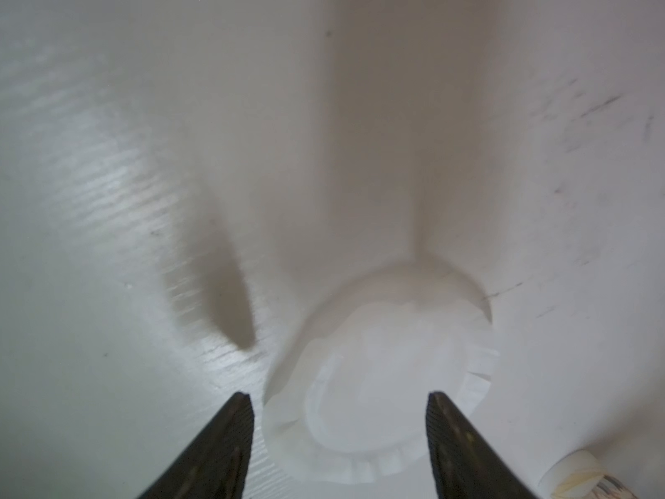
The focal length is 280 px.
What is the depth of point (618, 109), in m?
0.111
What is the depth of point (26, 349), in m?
0.083
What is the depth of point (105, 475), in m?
0.112
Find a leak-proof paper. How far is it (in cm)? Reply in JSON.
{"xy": [374, 389], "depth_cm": 13.7}
